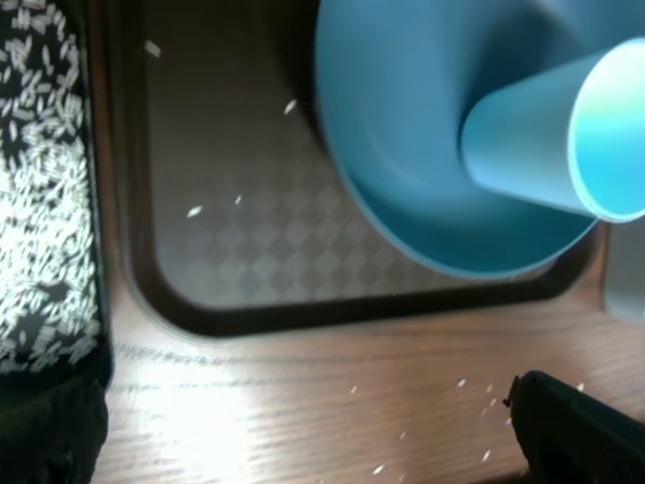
Q: distance between the surface at (192, 416) and the surface at (128, 75) (inches)? Round it. -> About 7 inches
Is the distance from the camera to the surface at (273, 110) greater than the distance to the surface at (539, 365)? Reply YES or NO. -> NO
Let me check the distance from the surface at (539, 365) to the surface at (540, 70). Report lengths in inches. Round it. -> About 8 inches
At what distance from the camera does the surface at (128, 75) appear (inches)? Round it. -> About 8 inches
What distance separates the surface at (192, 416) from the camera (inches)? Round it. -> About 9 inches
Please tell me the depth of the surface at (242, 178) as seen from the camera. Report lengths in inches. Round it. -> About 9 inches
Distance of the surface at (270, 32) from the lens (inches)? Round it. -> About 8 inches
Depth estimate for the surface at (540, 70), please. Report lengths in inches. Round it. -> About 11 inches
